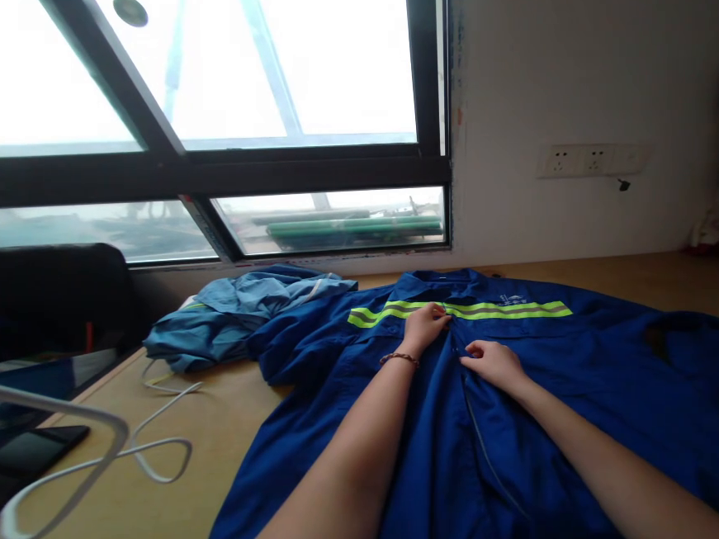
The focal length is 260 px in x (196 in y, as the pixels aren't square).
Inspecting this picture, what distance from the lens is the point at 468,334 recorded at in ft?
1.378

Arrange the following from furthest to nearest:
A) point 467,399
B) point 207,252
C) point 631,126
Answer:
point 207,252, point 631,126, point 467,399

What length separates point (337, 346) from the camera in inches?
16.94

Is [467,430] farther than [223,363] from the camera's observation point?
No

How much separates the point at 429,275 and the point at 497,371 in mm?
384

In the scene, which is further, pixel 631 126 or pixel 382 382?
pixel 631 126

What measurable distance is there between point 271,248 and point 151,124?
46.7 centimetres

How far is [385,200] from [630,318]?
3.677 ft

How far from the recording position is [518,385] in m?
0.268

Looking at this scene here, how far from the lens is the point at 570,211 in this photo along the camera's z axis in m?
0.552

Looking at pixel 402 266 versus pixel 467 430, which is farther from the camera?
pixel 402 266

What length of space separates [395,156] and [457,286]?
0.418 metres

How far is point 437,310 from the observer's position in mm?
476

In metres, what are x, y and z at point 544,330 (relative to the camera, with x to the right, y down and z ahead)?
(0.321, 0.144, 0.385)

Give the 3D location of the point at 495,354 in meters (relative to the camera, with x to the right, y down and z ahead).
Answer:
(0.182, 0.154, 0.314)

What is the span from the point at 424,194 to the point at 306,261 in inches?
26.35

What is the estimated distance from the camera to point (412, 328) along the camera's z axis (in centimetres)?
41.6

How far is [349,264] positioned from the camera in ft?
2.396

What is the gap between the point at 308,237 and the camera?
2.494ft

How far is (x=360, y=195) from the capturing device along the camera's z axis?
4.200 ft

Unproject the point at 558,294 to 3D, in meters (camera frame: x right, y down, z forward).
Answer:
(0.430, 0.072, 0.470)

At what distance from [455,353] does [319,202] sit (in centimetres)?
120.0

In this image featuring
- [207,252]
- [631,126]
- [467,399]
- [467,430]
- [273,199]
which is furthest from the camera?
[273,199]
